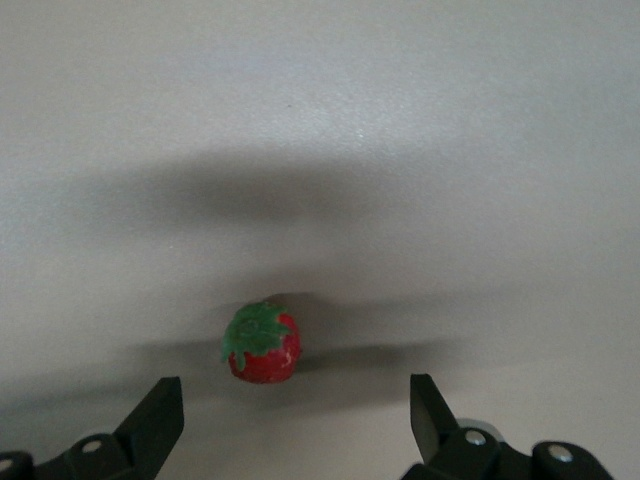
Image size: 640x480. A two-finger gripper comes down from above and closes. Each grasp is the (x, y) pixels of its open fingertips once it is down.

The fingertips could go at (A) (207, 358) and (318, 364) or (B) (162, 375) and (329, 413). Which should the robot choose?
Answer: A

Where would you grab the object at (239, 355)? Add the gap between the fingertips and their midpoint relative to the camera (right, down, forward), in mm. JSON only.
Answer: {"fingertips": [[203, 317], [324, 351]], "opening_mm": 54, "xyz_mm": [-25, 40, 165]}

